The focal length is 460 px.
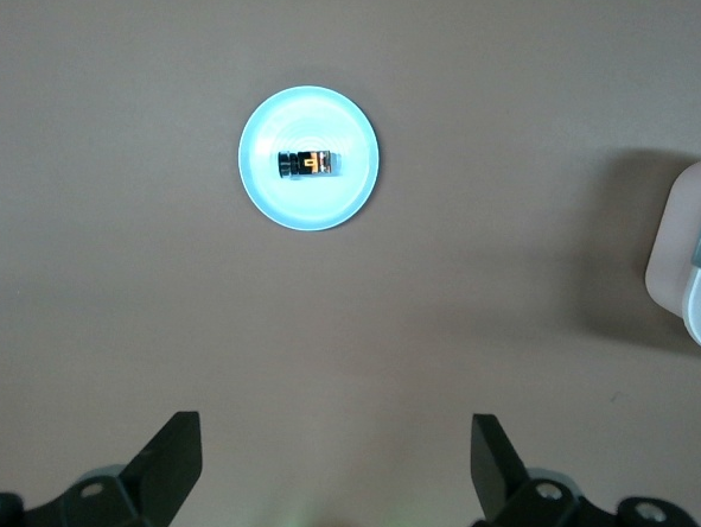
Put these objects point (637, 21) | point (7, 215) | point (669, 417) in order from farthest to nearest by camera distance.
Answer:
1. point (7, 215)
2. point (669, 417)
3. point (637, 21)

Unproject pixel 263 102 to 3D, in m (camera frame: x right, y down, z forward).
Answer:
(-0.111, -0.206, 0.594)

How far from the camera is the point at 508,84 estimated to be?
57.8cm

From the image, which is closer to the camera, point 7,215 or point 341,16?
point 341,16

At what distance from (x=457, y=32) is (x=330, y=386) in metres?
0.51

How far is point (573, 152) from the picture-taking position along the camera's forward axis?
1.915ft

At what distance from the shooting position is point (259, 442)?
695mm

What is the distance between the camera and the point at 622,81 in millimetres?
564

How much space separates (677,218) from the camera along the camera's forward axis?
1.740 ft

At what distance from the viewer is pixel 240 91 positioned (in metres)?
0.61

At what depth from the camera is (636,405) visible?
0.63 metres

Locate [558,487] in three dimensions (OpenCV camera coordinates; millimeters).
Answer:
(48, 52, 103)

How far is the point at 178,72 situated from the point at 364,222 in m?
0.32

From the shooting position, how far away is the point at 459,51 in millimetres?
577

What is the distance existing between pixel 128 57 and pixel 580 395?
0.77m

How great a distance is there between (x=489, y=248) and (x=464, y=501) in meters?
0.38

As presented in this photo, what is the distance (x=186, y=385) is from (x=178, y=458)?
0.60 meters

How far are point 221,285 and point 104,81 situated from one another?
12.40 inches

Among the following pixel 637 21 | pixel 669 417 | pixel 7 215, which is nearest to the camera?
pixel 637 21

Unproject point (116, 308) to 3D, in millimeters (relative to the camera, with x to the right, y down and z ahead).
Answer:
(-341, 65, 680)

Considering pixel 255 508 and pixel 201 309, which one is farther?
pixel 255 508

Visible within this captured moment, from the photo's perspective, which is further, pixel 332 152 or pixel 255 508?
pixel 255 508

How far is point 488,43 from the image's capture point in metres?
0.57
